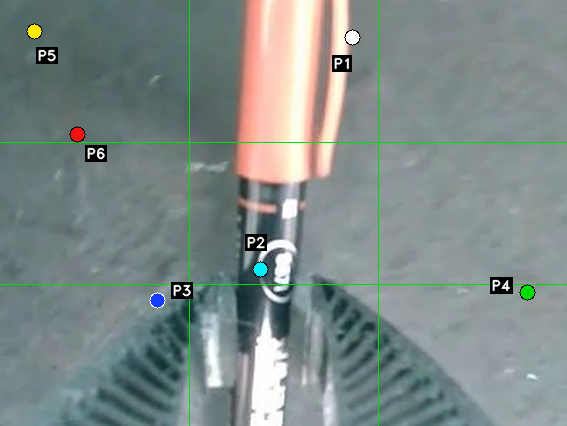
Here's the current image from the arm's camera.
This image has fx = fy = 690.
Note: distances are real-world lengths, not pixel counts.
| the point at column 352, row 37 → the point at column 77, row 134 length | 2.8 inches |
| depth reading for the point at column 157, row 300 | 6.9 inches |
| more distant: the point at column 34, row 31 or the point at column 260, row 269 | the point at column 34, row 31 |
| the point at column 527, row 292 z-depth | 7.3 inches |
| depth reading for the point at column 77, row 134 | 6.6 inches |
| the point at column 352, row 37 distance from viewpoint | 6.8 inches |
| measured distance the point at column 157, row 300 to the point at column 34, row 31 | 2.7 inches |
